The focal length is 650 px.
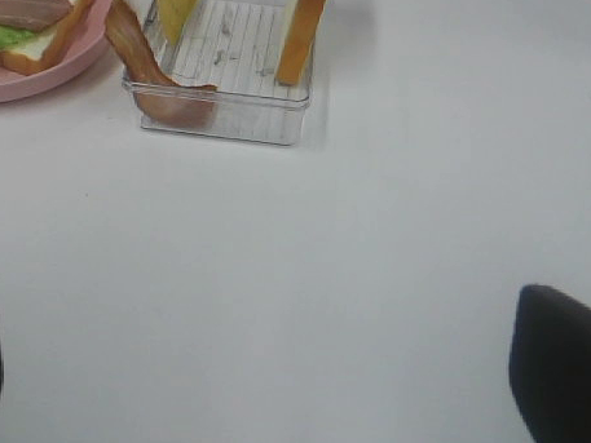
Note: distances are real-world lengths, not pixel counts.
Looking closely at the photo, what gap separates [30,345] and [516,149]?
14.26 inches

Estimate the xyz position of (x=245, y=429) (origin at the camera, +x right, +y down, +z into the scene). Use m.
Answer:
(-0.027, 0.110, 0.355)

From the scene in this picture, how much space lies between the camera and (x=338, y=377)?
1.235 feet

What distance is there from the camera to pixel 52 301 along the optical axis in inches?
15.22

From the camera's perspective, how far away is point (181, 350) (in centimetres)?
37.6

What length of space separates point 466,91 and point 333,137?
0.12 m

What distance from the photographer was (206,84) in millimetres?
507

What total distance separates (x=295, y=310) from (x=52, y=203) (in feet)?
0.59

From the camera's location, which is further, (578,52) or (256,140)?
(578,52)

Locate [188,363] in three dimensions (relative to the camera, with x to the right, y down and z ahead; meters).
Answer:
(-0.061, 0.080, 0.373)

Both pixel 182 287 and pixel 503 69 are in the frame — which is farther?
pixel 503 69

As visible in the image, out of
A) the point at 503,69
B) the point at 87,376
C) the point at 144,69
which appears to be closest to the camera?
the point at 87,376

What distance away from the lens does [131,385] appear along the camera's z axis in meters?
0.36

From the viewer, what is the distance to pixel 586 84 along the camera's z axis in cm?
54.5

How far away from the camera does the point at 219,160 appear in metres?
0.46

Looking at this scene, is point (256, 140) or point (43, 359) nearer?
point (43, 359)

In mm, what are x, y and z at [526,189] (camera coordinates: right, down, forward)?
(163, -24, 472)

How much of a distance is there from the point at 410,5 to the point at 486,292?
0.30 m

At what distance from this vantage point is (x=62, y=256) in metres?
0.41

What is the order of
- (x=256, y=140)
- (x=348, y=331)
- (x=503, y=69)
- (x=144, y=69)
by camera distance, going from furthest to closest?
(x=503, y=69)
(x=256, y=140)
(x=144, y=69)
(x=348, y=331)

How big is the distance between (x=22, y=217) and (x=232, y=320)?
0.16m

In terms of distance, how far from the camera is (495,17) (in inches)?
23.28

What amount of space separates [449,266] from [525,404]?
1.018 ft
